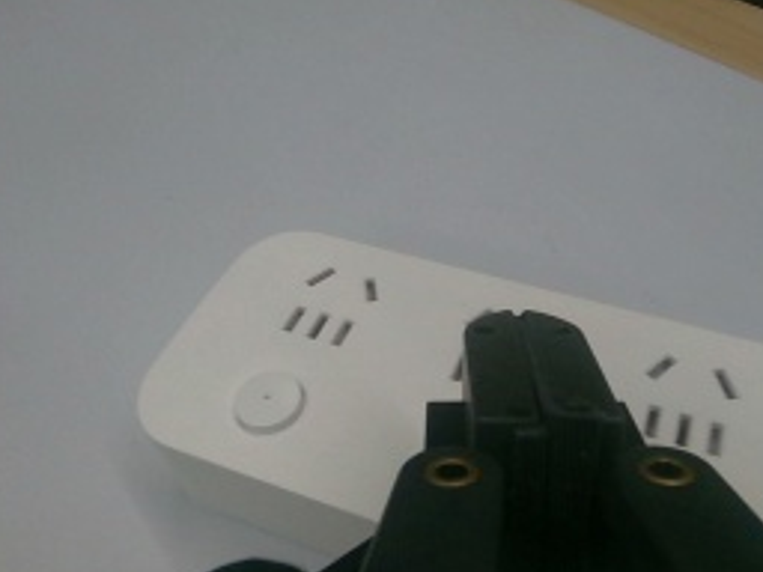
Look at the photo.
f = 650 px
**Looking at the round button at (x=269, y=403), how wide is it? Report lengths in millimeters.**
14 millimeters.

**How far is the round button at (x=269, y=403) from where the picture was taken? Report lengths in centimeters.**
13.7 centimeters.

